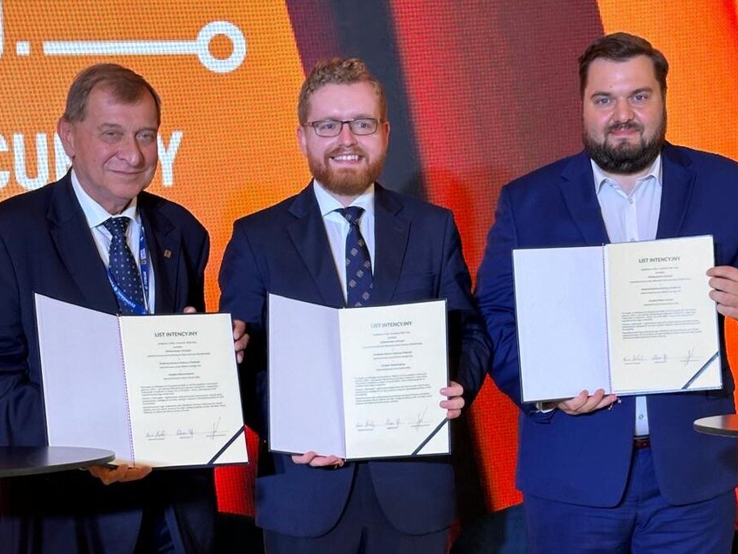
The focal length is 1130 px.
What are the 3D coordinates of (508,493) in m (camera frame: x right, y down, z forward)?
(0.56, 0.87, 4.52)

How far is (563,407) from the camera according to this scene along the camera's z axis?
2.91 meters

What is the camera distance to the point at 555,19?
4.53 m

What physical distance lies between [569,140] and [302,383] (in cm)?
215

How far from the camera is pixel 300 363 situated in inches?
110

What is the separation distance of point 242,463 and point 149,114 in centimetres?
93

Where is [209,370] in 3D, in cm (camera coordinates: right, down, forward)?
(-38, 23, 275)

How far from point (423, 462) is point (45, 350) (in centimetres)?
98

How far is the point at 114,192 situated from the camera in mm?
2885

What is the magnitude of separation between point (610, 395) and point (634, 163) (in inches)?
25.4

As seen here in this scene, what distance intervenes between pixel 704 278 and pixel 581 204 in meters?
0.41

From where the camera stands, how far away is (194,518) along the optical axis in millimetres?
2908

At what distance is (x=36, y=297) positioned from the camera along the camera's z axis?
2602 mm

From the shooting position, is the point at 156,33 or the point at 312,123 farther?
the point at 156,33

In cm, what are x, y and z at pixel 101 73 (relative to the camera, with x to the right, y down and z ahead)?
(-69, -52, 293)

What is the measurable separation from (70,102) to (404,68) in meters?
1.81

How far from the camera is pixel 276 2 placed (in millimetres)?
4397

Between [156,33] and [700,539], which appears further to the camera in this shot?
[156,33]

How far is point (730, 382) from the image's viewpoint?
3.08 meters

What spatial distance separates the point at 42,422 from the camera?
2.72 meters

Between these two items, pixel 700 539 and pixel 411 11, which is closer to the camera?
pixel 700 539
